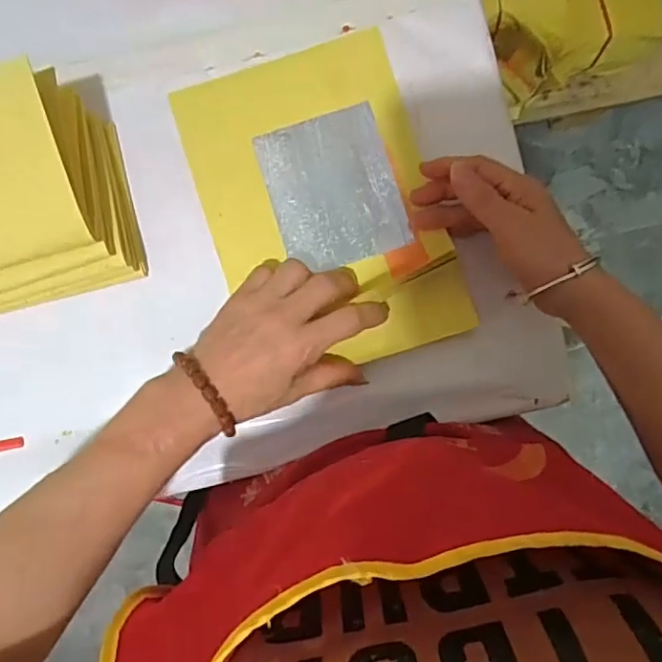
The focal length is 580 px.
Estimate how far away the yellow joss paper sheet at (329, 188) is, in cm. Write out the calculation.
Edges: (269, 61), (371, 362)
True size ≈ 22.5 cm
Size in the image = √((371 − 269)² + (362 − 61)²) = 318 px
Distance from the camera = focal length × true size / size in the image = 580 × 22.5 / 318 = 41.0 cm
